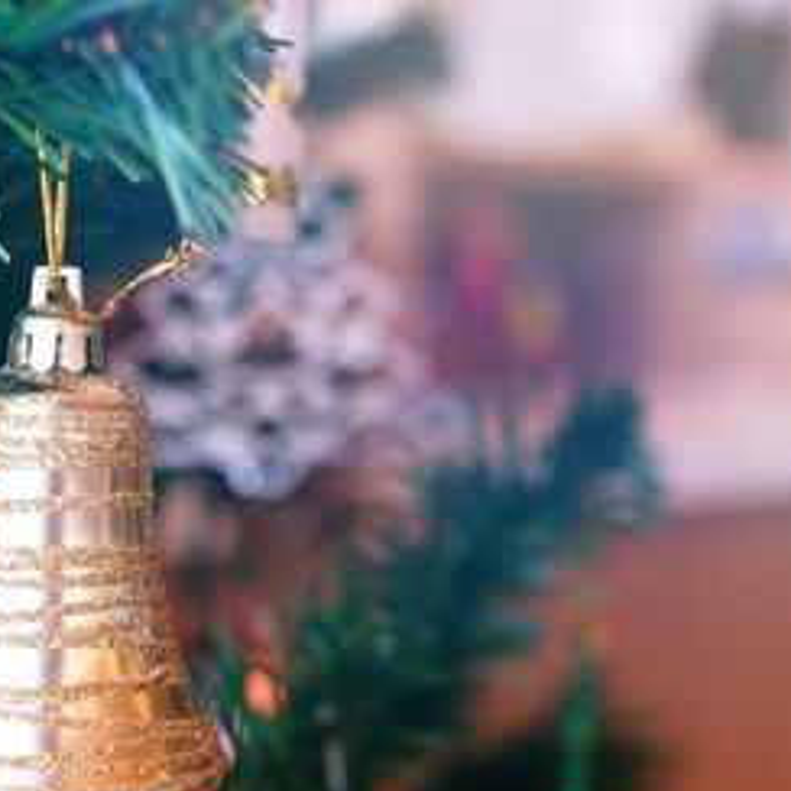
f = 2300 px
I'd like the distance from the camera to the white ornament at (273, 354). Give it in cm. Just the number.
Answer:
47.6
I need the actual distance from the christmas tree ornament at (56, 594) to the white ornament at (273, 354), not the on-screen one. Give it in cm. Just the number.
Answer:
21.7
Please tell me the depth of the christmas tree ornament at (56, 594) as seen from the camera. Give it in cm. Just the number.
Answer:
26.3
